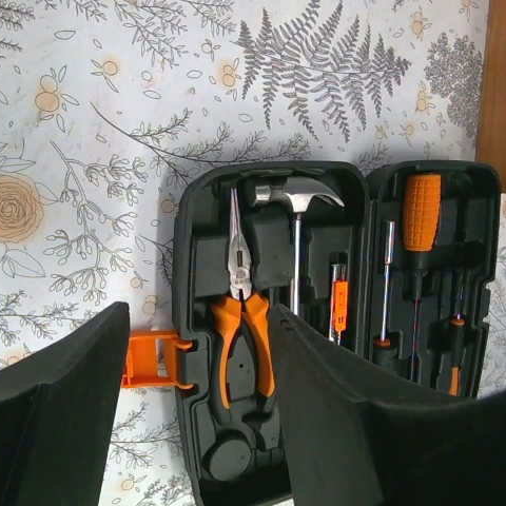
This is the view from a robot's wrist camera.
Query: For the fat orange-handled screwdriver at 423,187 to reach the pliers at 245,305, which vertical direction in the image does it need to move?
1: up
2: down
Result: 2
Query: Which direction, right or left, would a robot push the pliers at 245,305 to get it to the fat orange-handled screwdriver at 423,187?
1: right
2: left
Result: 1
Query: The fat orange-handled screwdriver at 423,187 is the target. Which way does the hammer at 294,192 have to move in the image to reach it, right or left?
1: left
2: right
Result: 2
Query: When the pliers at 245,305 is moved to the hammer at 294,192, is the motion up or down in the image?
1: up
2: down
Result: 1
